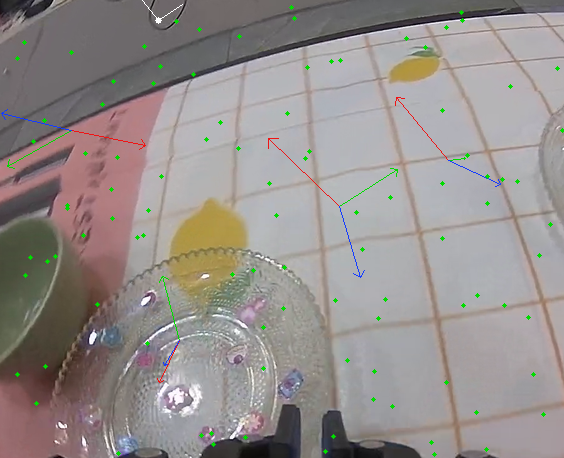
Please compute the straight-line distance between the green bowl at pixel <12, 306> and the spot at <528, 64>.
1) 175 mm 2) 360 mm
2
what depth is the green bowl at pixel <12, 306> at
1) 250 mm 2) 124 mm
1
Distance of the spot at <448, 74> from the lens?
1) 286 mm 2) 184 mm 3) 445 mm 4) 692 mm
1
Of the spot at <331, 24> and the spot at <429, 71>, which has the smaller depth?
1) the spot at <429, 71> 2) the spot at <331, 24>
1
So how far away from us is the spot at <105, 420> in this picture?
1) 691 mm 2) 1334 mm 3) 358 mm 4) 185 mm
4
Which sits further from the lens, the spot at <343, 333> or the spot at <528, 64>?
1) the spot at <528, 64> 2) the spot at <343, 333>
1
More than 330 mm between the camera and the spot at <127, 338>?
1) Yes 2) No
2
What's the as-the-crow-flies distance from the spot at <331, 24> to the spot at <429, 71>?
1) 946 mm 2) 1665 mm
1
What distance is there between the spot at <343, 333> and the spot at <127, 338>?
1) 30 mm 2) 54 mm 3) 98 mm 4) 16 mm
3
